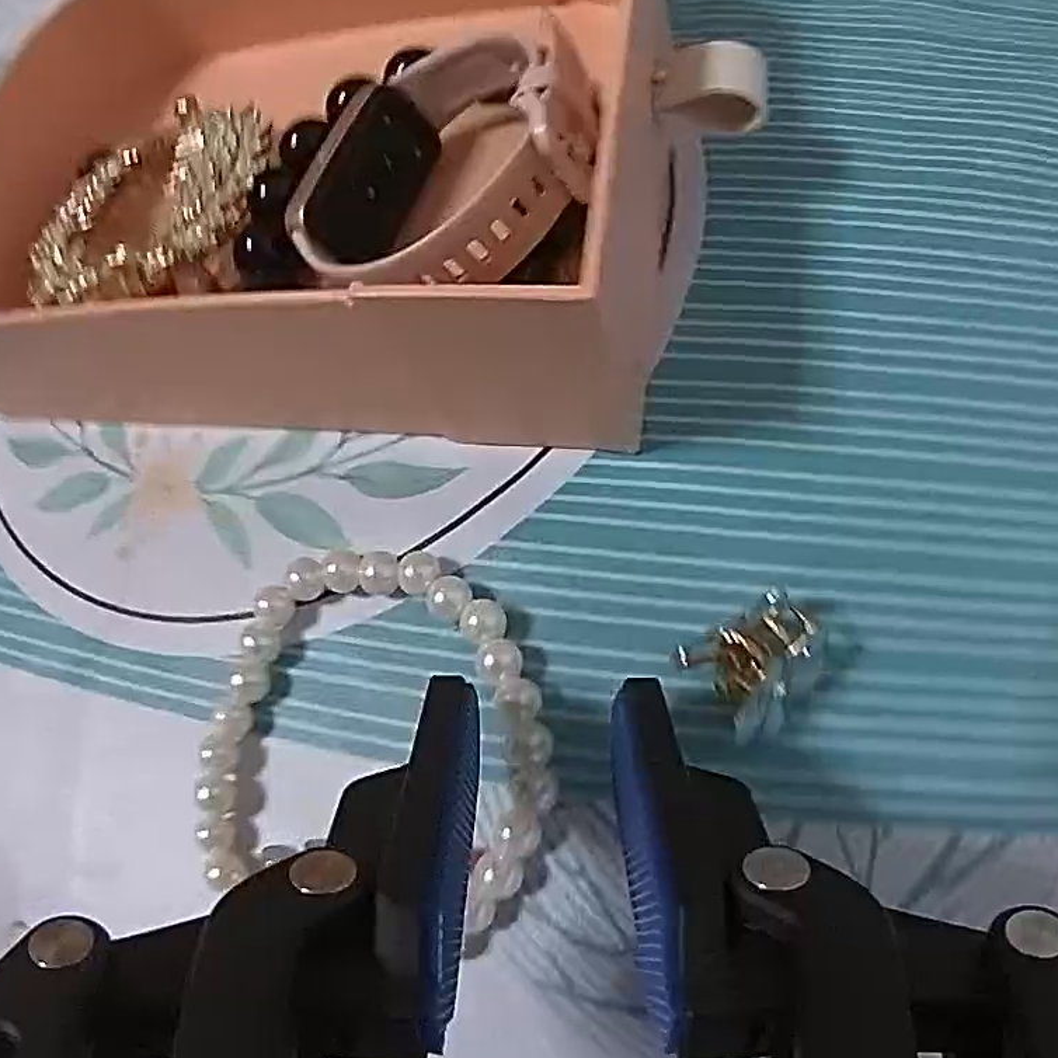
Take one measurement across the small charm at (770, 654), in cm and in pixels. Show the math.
Real span ≈ 1.9 cm
Edge pixels: (718, 697), (815, 618)
Apparent span = √((815 − 718)² + (697 − 618)²) = 125 px
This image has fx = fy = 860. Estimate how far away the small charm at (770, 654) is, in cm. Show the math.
Distance from the camera = focal length × real span / apparent span = 860 × 1.9 / 125 = 13.1 cm
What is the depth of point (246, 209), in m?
0.175
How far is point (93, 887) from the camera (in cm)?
14.4
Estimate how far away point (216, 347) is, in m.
0.139
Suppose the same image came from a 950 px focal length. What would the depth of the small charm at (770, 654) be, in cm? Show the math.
Distance from the camera = focal length × real span / apparent span = 950 × 1.9 / 125 = 14.4 cm
